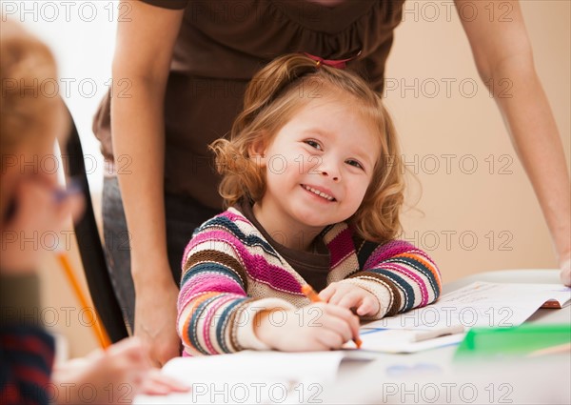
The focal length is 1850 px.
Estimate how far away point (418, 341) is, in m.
1.883
